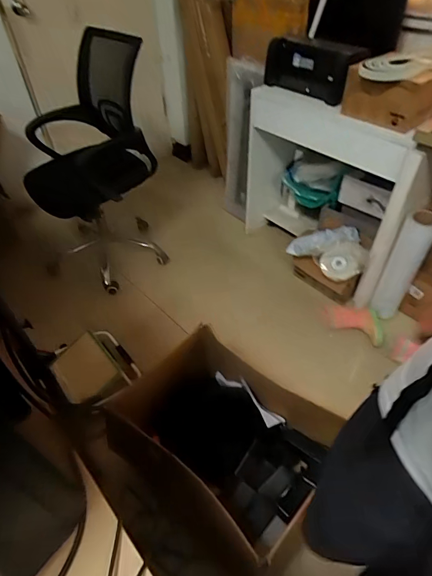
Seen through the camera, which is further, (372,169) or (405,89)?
(372,169)

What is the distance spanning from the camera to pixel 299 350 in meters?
1.626

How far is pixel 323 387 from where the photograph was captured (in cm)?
152.0

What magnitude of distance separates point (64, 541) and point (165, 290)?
5.188 feet

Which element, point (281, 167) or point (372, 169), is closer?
point (372, 169)

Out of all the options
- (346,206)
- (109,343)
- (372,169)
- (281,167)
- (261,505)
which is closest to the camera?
(261,505)

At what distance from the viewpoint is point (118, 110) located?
157.1 cm

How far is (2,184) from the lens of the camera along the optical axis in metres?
1.886

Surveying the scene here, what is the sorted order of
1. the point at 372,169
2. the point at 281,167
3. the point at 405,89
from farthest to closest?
the point at 281,167 > the point at 372,169 > the point at 405,89

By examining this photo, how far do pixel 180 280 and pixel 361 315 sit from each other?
37.35 inches

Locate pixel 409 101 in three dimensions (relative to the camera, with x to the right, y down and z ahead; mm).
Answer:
(650, -626, 1235)

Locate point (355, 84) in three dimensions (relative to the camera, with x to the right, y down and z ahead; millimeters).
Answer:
(493, -720, 1301)

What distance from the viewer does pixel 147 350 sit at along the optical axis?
181.5 cm

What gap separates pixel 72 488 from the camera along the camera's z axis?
19.18 inches

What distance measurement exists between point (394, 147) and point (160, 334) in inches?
50.60

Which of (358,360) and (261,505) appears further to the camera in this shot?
(358,360)

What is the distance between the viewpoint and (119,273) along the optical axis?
189.2 centimetres

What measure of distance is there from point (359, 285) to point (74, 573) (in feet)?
4.801

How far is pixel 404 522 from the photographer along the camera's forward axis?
1.492 feet

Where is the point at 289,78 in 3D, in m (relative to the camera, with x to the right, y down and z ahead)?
(0.321, -0.908, 1.596)

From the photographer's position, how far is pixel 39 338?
1626 millimetres

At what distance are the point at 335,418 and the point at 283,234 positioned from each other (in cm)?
140.3

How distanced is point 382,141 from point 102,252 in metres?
1.386
